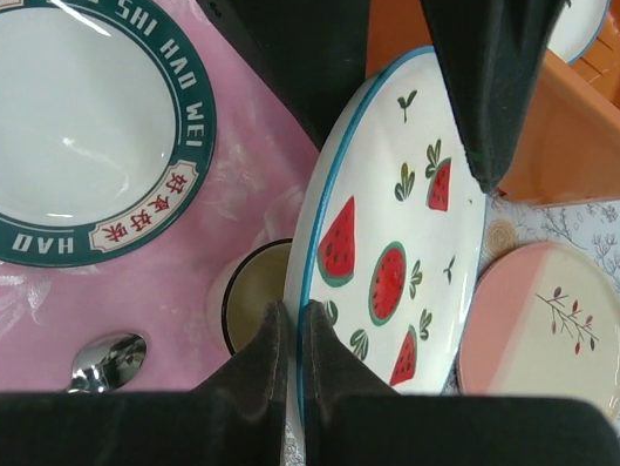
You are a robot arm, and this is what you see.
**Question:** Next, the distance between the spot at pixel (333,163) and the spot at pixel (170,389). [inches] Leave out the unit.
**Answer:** 9.2

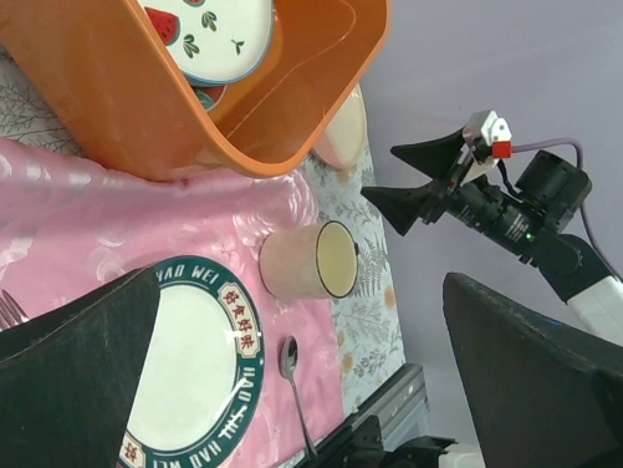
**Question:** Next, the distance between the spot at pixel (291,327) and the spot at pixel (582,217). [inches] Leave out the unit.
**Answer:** 18.3

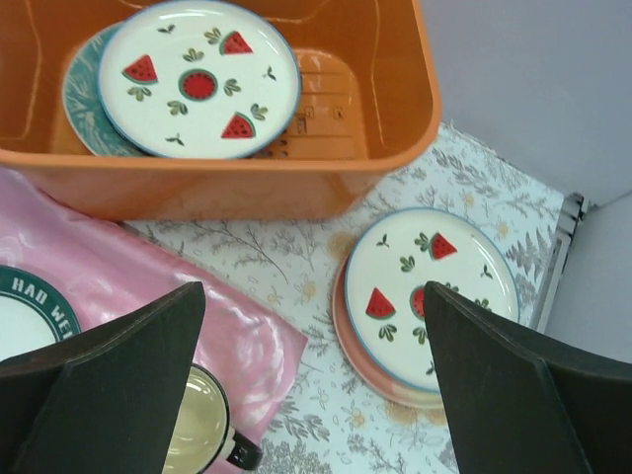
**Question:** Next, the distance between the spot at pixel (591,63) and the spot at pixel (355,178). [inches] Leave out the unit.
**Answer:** 12.1

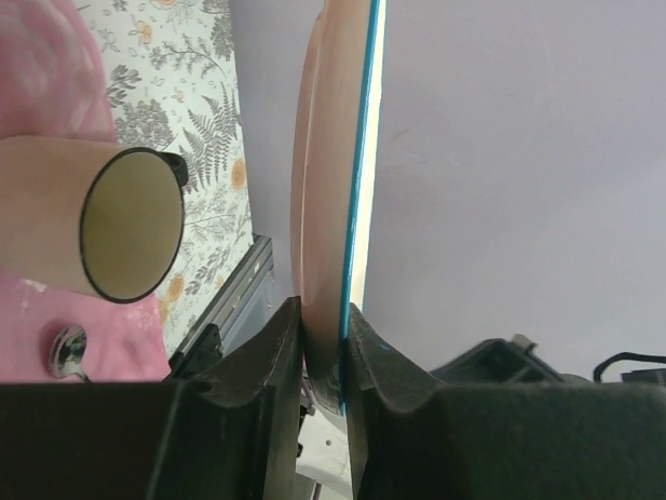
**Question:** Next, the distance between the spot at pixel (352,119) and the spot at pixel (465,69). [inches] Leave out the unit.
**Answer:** 17.1

